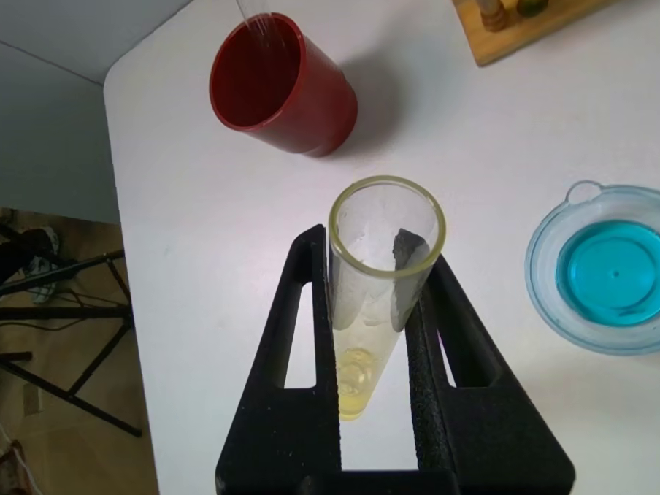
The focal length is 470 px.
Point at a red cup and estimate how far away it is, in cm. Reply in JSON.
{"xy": [279, 115], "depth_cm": 30.6}
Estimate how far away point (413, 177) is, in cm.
35.3
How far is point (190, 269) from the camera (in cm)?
46.2
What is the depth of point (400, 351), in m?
0.346
